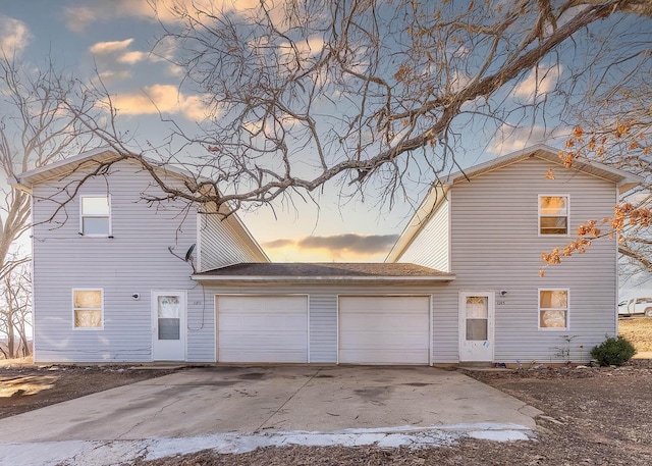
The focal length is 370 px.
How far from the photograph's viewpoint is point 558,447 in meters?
4.27

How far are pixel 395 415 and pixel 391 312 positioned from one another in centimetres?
508

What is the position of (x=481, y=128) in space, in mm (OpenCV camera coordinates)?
(2164, -1447, 5195)

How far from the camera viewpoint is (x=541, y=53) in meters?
4.48

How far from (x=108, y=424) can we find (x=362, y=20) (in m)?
6.52

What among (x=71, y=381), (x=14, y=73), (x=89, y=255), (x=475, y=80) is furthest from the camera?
(x=14, y=73)

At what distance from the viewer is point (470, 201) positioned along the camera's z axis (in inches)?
401

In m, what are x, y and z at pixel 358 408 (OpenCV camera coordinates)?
(0.50, 2.74, 5.84)

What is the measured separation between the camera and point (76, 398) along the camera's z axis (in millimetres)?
7109

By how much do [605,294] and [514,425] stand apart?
725 cm

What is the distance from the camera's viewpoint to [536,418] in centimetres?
525

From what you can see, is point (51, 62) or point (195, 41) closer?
point (195, 41)

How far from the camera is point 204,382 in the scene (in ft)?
26.5

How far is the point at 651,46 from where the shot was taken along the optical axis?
14.8 feet

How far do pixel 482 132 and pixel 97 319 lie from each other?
1067 cm

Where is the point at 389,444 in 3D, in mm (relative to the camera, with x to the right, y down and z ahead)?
(722, 2392, 4230)

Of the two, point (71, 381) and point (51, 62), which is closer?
point (71, 381)

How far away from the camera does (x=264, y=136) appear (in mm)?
5637

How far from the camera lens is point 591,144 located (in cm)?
498

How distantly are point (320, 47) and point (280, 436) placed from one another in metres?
5.08

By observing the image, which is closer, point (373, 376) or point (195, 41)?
point (195, 41)

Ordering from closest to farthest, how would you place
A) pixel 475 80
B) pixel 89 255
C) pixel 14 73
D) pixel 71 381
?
pixel 475 80
pixel 71 381
pixel 89 255
pixel 14 73

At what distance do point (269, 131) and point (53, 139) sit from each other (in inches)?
588
